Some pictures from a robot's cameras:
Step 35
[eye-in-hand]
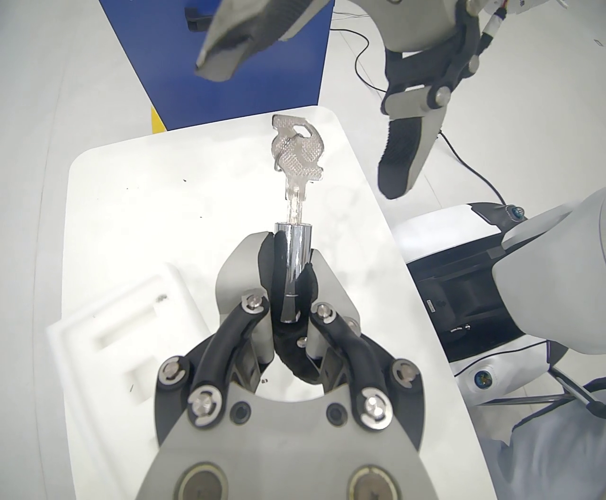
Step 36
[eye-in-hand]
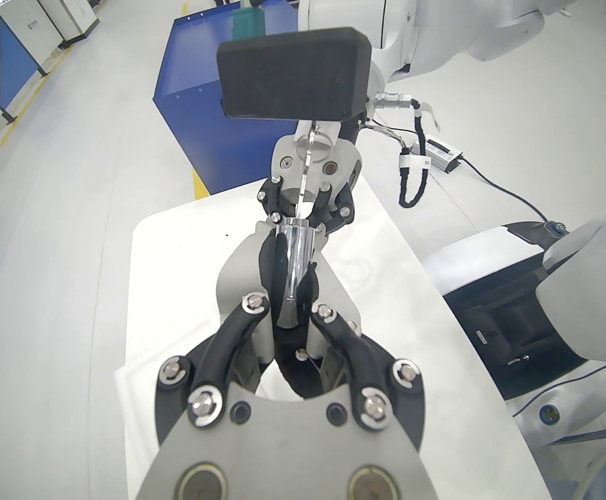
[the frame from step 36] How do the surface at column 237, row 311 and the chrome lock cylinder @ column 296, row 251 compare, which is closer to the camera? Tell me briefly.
Closer: the surface at column 237, row 311

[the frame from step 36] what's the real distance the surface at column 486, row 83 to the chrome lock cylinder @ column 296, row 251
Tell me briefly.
My estimate is 2.623 m.

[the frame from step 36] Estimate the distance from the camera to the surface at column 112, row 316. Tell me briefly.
That's 1.110 m.

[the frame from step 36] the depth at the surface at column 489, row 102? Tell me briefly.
1.561 m.

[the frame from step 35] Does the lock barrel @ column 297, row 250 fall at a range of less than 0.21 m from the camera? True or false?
True

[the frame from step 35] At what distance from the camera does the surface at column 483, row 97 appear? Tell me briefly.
That's 1.469 m.

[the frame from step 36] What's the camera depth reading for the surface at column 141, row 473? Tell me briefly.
Around 0.296 m.

